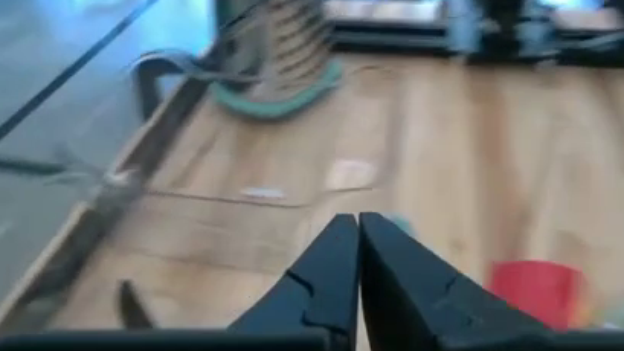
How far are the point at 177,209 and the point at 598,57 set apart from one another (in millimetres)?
529

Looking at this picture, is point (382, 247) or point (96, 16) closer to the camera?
point (382, 247)

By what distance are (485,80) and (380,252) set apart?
1.854 feet

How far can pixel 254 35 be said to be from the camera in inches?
19.60

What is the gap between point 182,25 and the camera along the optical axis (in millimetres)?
2692

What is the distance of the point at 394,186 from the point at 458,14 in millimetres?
349

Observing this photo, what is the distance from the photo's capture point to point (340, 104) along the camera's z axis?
572mm

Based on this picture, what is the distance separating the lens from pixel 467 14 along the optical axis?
679 millimetres

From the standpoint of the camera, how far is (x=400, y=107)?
561 mm

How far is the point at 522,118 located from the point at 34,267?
19.19 inches

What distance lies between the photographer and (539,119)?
1.736ft

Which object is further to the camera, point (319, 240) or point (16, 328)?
point (16, 328)

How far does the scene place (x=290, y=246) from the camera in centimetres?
41.6

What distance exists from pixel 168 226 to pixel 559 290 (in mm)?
316

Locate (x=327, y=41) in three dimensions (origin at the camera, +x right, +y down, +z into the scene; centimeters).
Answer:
(1.8, -15.4, 56.4)

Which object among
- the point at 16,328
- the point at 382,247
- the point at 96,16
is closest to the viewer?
the point at 382,247

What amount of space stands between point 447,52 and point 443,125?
15.4cm

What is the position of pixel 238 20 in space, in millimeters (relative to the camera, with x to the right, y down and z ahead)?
(-74, -157, 492)

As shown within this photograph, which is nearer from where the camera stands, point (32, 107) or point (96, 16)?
point (32, 107)

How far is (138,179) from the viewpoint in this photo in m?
0.481

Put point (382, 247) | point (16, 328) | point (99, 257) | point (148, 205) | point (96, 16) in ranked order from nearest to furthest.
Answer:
1. point (382, 247)
2. point (16, 328)
3. point (99, 257)
4. point (148, 205)
5. point (96, 16)

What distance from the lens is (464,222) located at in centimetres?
42.7

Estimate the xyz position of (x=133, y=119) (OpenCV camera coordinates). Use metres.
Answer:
(-0.197, -0.062, 0.543)
